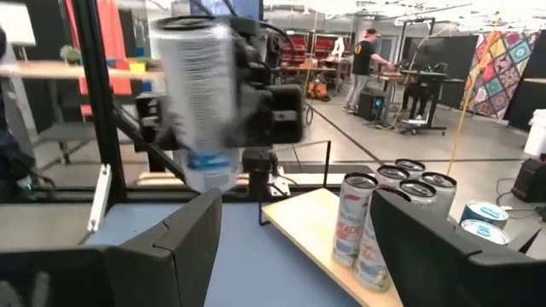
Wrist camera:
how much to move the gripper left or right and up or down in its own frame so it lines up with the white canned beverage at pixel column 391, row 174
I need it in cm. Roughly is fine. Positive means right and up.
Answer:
[18, -14]
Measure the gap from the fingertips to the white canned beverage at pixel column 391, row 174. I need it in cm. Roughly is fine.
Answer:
40
